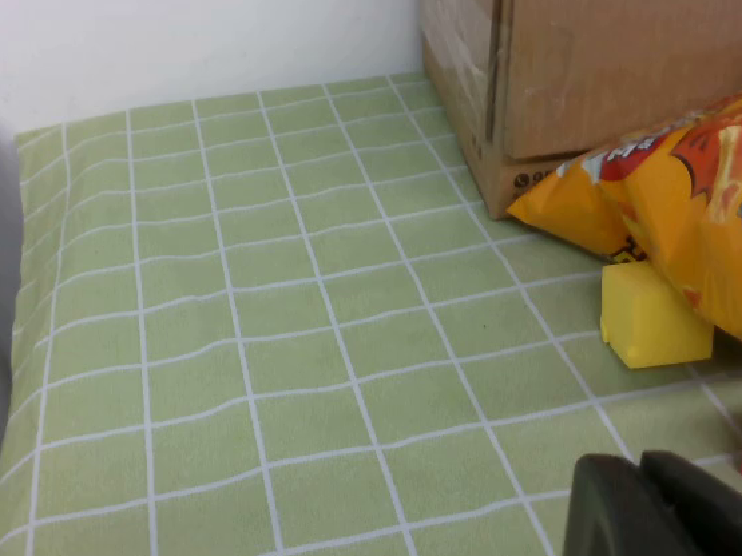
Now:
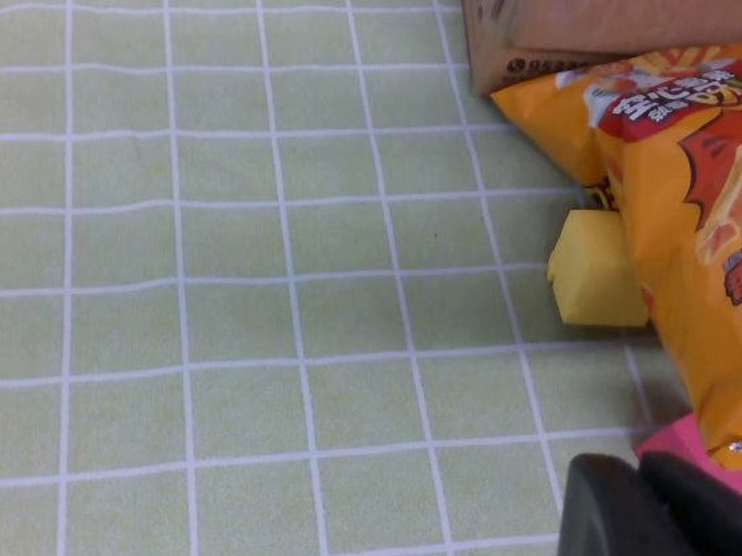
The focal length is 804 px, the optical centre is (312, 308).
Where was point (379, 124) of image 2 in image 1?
[412, 255]
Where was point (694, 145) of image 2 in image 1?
[683, 149]
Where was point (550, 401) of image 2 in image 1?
[639, 443]
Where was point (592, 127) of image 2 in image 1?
[596, 183]
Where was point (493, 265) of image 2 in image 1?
[547, 339]
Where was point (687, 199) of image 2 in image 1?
[694, 193]
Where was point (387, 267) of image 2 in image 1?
[443, 358]
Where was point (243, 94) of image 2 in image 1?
[288, 255]
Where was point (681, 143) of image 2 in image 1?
[671, 153]
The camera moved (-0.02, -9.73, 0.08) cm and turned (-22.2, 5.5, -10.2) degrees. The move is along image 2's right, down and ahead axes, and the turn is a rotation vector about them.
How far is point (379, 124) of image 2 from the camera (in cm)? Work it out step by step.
In image 1: (412, 255)
Lens distortion: small
With the camera's turn undone = (412, 255) rotated by (22.2, -5.5, 10.2) degrees = (378, -66)
Shift in y = -66 - 124 = -190 px
Pixels from centre = -66 - 308 = -374 px
Depth = (focal length * move down - pixels from centre * move ahead) / shift = (804 * (-9.73) - (-374) * 0.08) / (-190) = (-7822.92 - (-29.92)) / (-190) = -7793 / (-190) = 41.0 cm
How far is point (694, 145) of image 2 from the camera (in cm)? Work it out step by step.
In image 1: (683, 149)
Lens distortion: small
With the camera's turn undone = (683, 149) rotated by (22.2, -5.5, 10.2) degrees = (694, -128)
Shift in y = -128 - 145 = -273 px
Pixels from centre = -128 - 308 = -436 px
Depth = (focal length * move down - pixels from centre * move ahead) / shift = (804 * (-9.73) - (-436) * 0.08) / (-273) = (-7822.92 - (-34.88)) / (-273) = -7788.04 / (-273) = 28.5 cm
